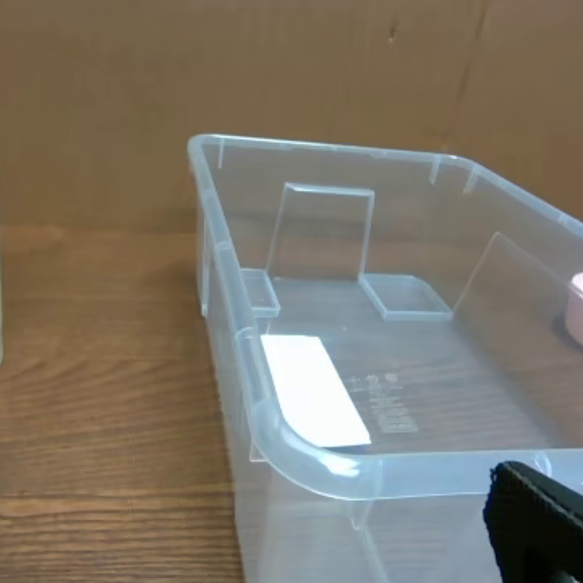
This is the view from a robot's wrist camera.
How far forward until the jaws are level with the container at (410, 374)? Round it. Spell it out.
twenty-seven centimetres
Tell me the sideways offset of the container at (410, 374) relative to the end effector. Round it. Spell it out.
right by fourteen centimetres
